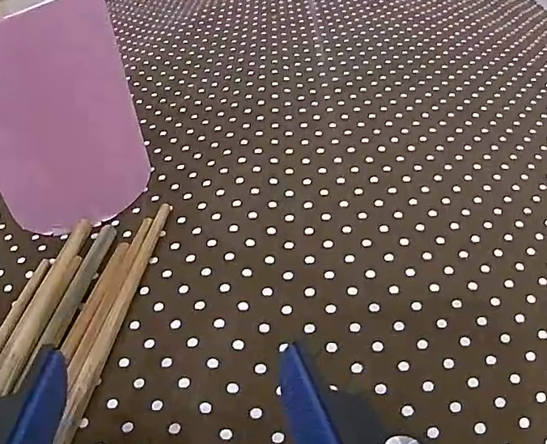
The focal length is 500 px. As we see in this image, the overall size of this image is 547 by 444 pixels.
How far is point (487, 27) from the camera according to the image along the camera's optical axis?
1.389 ft

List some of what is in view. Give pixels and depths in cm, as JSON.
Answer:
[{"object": "brown dotted tablecloth", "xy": [414, 214], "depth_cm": 23.5}]

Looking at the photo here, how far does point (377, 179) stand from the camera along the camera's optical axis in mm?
258

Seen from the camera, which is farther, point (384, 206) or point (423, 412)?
point (384, 206)

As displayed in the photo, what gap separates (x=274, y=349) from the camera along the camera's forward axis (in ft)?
0.604

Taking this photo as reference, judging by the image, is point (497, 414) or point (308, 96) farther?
point (308, 96)

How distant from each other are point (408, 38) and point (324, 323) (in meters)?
0.298

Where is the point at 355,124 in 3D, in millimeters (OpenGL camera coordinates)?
(51, 59, -300)

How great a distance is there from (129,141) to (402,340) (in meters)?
0.150

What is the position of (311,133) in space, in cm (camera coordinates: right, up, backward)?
(2.3, 5.2, -29.4)

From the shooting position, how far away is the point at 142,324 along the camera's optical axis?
19.3 centimetres

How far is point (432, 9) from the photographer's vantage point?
1.470 feet

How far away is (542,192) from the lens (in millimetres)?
247

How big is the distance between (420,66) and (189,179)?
20.9cm

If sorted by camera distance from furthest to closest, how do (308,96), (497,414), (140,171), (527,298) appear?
(308,96) → (140,171) → (527,298) → (497,414)

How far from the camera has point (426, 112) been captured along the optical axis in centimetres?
31.1

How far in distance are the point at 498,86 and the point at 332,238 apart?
0.690ft

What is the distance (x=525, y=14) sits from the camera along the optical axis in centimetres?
45.6
